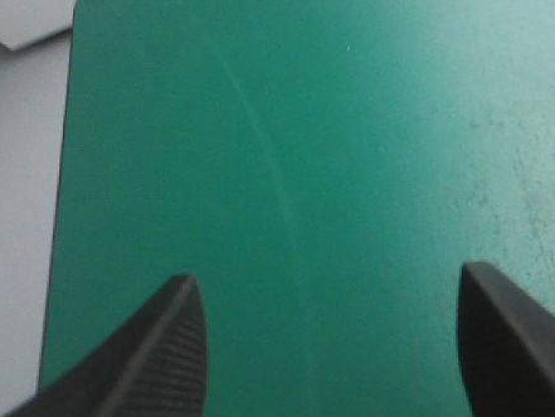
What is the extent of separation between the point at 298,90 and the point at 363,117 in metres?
0.060

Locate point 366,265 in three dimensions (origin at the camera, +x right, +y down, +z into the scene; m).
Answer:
(0.059, 0.037, 0.412)

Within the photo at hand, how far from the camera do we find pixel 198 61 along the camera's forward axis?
0.524 metres

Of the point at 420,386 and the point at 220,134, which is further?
the point at 220,134

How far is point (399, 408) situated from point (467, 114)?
0.195 meters

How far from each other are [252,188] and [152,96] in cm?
13.6

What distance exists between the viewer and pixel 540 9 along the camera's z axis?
41.9 cm

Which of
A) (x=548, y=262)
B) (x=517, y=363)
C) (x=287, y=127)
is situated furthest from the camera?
(x=287, y=127)

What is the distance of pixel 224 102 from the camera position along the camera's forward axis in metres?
0.499

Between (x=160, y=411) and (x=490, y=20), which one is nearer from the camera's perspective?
(x=160, y=411)

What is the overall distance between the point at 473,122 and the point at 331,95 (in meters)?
0.109

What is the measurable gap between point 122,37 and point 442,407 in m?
0.411

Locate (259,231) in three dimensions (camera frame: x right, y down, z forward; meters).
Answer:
(-0.012, 0.016, 0.450)

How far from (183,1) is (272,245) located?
252 millimetres

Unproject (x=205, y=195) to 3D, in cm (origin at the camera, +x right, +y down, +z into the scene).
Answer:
(-5.4, -1.0, 47.7)

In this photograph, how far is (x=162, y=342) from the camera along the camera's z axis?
98 millimetres

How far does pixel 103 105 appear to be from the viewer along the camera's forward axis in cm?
54.8

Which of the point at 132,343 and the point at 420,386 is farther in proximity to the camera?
the point at 420,386

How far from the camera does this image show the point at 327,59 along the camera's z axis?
0.474m

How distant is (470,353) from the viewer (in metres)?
0.114

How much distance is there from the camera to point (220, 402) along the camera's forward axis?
42.1 centimetres

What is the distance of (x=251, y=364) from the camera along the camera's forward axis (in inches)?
16.58

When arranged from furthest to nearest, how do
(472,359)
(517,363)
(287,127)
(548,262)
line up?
(287,127), (548,262), (472,359), (517,363)
